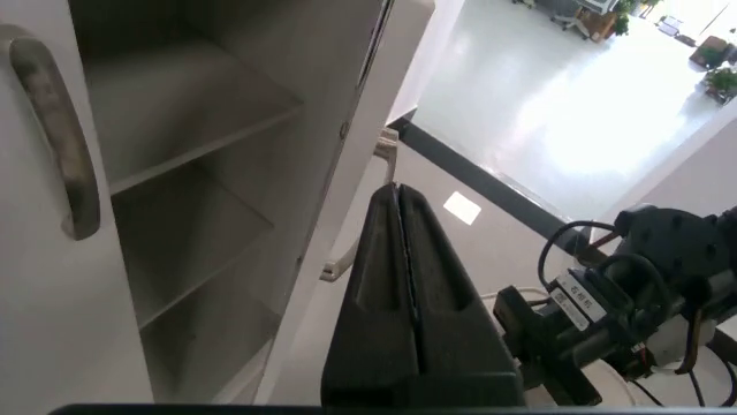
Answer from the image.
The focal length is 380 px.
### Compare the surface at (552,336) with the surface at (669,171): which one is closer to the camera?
the surface at (552,336)

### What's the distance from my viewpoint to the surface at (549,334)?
29.4 cm

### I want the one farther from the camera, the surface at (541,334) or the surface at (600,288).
the surface at (541,334)

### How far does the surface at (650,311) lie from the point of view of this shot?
28.5 cm

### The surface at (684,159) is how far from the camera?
104.8 cm

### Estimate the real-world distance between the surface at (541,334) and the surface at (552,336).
0.7 cm

